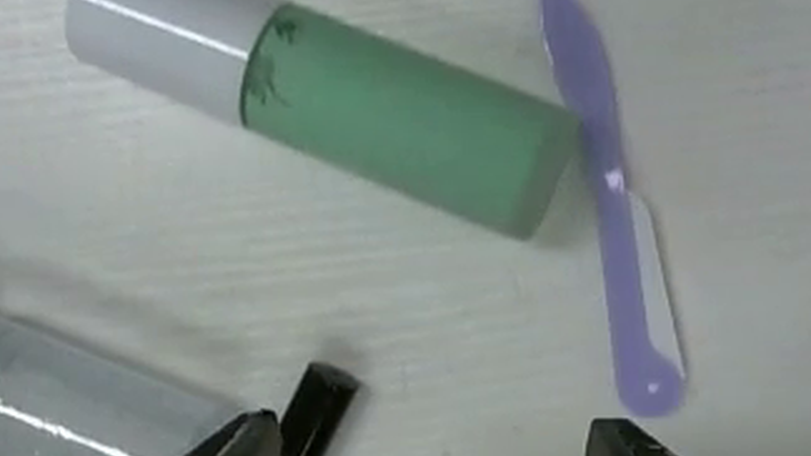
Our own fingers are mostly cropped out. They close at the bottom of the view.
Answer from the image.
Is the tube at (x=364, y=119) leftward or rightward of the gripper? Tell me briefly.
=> Pretty sure it's left.
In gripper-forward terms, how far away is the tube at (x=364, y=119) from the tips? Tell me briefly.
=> Around 8.6 centimeters to go.
